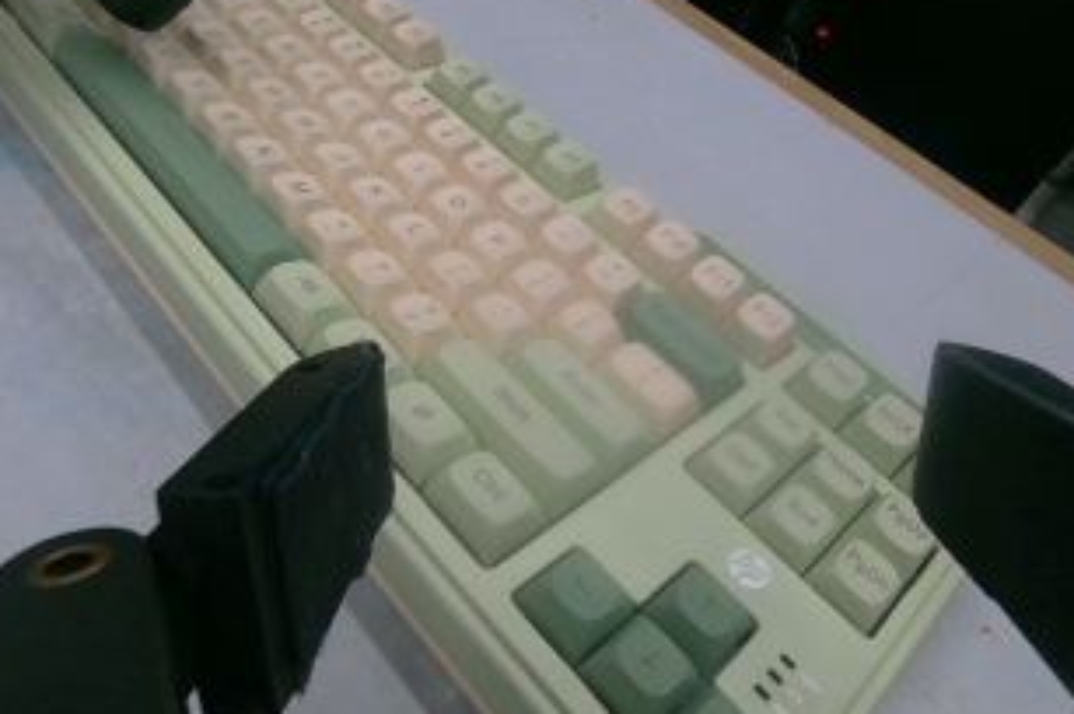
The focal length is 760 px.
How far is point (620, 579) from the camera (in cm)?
16.3
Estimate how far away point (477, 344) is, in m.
0.189
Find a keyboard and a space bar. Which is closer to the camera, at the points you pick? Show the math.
Keyboard: at (662, 568), depth ≈ 16.7 cm
Space bar: at (243, 232), depth ≈ 19.3 cm
Depths: 16.7 < 19.3
Answer: keyboard
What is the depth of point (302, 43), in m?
0.262
